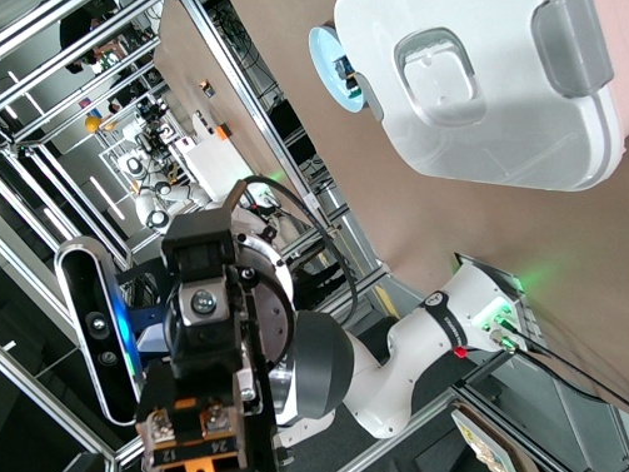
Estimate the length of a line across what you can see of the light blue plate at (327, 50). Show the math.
Physical size ≈ 18.5 cm
Edge pixels: (316, 28), (352, 112)
Size in pixels = sqrt((352 - 316)^2 + (112 - 28)^2) = 91 px
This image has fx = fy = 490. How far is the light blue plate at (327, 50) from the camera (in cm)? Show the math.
Depth = focal length * physical size / size in pixels = 490 * 18.5 / 91 = 99.6 cm
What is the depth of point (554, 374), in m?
1.026
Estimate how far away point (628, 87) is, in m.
0.337
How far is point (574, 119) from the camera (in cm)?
34.2
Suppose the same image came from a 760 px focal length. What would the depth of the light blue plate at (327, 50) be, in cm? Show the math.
Depth = focal length * physical size / size in pixels = 760 * 18.5 / 91 = 154.5 cm
